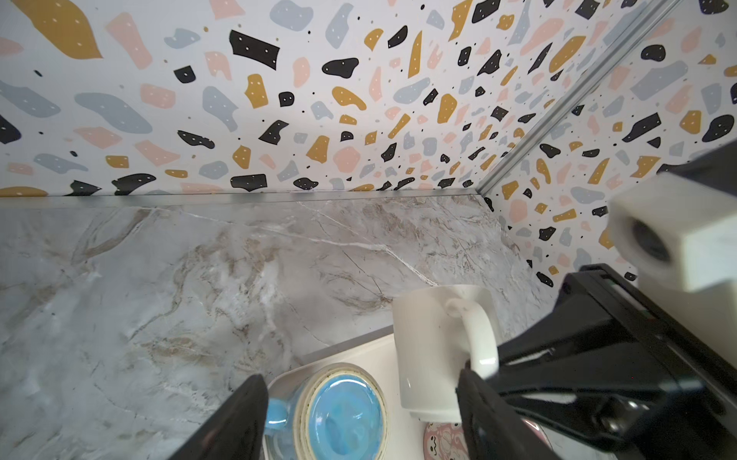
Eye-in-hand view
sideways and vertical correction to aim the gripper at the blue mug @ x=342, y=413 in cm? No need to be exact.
2 to the left, 13 down
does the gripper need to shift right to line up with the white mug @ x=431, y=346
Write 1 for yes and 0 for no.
1
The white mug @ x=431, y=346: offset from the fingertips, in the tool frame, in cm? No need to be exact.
5 to the right, 5 down, 6 forward
